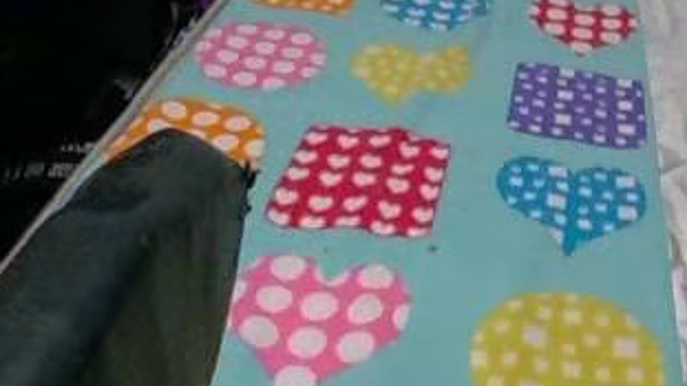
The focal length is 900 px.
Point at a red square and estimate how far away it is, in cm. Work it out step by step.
Pixel: (372, 181)
Opposite edges: (284, 173), (442, 186)
Size in the image = √((442 - 284)² + (186 - 173)²) = 159 px
Real size ≈ 13.0 cm
Distance from the camera = focal length · real size / size in the image = 900 · 13.0 / 159 = 73.6 cm
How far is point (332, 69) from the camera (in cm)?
87.0
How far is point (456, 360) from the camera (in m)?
0.590
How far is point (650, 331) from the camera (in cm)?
63.1
